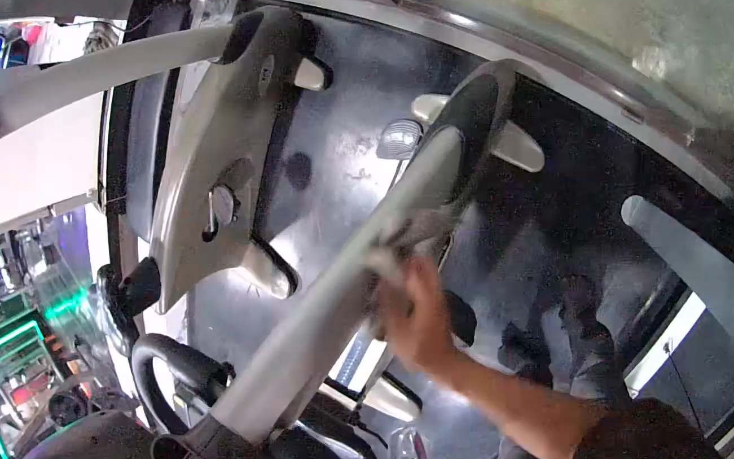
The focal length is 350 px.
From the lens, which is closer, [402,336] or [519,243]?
[402,336]

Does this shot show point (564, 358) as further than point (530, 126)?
Yes

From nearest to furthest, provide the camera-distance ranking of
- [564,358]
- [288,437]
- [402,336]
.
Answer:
1. [288,437]
2. [402,336]
3. [564,358]

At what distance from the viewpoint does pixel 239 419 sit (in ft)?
0.860

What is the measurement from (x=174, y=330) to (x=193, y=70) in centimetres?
173.9

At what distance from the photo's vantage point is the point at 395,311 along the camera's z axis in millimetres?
371

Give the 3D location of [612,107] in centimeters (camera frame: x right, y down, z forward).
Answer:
(68.1, -34.6, 75.7)

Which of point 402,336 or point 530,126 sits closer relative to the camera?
point 402,336

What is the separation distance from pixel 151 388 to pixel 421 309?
37.4cm

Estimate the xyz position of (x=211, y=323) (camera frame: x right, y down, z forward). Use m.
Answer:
(-0.975, 0.579, 1.966)

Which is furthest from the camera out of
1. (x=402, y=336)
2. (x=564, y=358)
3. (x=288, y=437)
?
(x=564, y=358)

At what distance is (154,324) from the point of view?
2.130 m

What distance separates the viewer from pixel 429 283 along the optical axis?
1.250 feet

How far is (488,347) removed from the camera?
121.3 cm

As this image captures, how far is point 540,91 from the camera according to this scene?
2.823 feet

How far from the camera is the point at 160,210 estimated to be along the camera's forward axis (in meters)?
1.037

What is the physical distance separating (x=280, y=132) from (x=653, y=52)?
4.407ft

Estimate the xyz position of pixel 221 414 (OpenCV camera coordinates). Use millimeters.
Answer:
(-130, 161, 255)

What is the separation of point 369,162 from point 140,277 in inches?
35.95

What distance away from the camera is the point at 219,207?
1.108m

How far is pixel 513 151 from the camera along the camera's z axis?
98.7 centimetres

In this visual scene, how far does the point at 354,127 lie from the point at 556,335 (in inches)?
41.28

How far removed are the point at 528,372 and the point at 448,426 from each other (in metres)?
0.738
